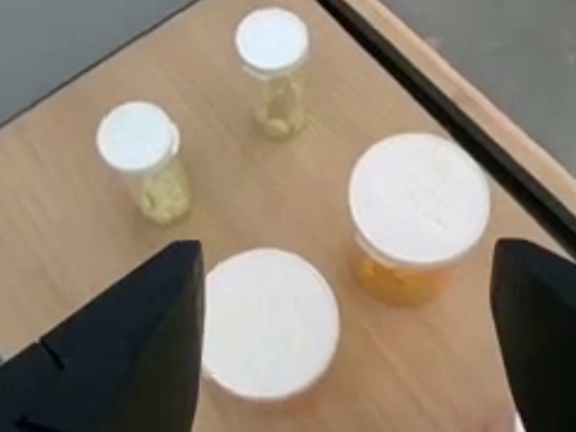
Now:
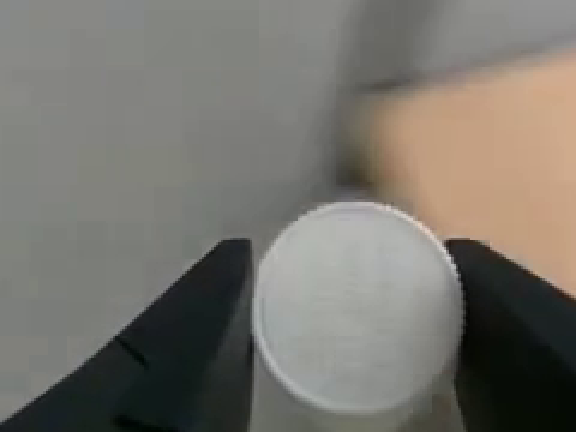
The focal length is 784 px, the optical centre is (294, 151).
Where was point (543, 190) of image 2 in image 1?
[8, 205]
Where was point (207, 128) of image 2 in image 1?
out of view
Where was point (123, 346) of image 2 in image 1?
on the gripper
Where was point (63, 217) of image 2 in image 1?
out of view
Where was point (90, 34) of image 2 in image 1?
out of view
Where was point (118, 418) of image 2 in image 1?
on the gripper
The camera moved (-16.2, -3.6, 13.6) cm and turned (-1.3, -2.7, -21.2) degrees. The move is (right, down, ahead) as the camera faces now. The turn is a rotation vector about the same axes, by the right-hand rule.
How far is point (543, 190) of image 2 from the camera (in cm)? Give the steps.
Same point in image 1: (8, 205)
Lens distortion: small
Without the rotation = (8, 205) rotated by (1.3, 2.7, 21.2) degrees = (51, 88)
Shift in x = 51 − 543 = -492 px
Pixels from centre = 51 − 294 = -243 px
Depth = (focal length × move right − pixels from centre × move ahead) ÷ shift = (784 × (-16.2) − (-243) × 13.6) ÷ (-492) = (-12700.8 − (-3304.8)) ÷ (-492) = -9396 ÷ (-492) = 19.1 cm
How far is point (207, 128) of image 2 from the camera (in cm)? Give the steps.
Same point in image 1: out of view, so can't triangulate
Depth ≈ 23.9 cm
